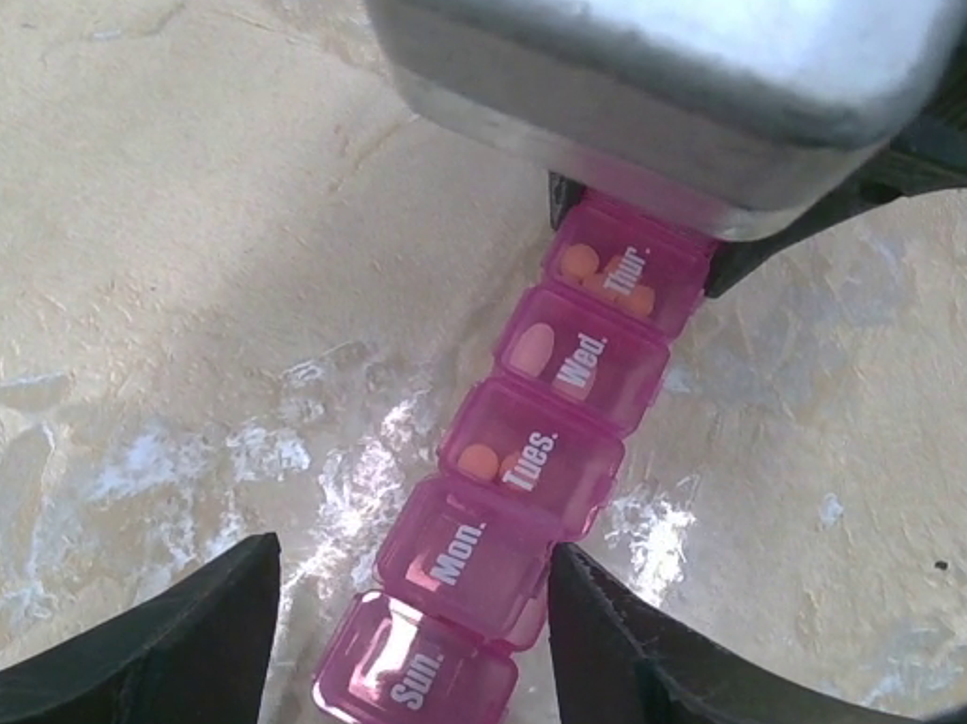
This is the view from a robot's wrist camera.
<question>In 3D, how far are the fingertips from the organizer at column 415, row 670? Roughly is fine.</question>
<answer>roughly 1 inch</answer>
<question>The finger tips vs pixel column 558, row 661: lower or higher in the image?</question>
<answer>higher</answer>
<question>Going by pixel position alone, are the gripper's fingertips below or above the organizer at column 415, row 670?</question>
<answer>above</answer>
